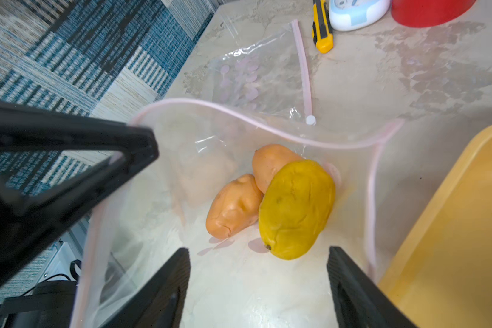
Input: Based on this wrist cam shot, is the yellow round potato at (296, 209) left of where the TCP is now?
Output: No
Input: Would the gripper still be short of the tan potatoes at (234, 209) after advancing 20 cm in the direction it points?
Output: No
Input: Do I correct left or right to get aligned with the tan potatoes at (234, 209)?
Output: Left
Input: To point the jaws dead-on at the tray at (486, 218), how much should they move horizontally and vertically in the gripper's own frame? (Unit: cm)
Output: Right 21.9 cm, then down 5.5 cm
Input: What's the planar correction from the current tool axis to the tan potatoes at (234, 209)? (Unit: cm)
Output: Left 3.1 cm, then down 8.7 cm
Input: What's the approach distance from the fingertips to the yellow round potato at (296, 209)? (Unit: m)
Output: 0.069 m
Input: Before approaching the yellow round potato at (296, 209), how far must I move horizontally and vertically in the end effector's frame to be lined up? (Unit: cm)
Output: Right 3.1 cm, then down 3.2 cm
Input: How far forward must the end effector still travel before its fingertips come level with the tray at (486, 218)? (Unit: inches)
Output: 3.3 in
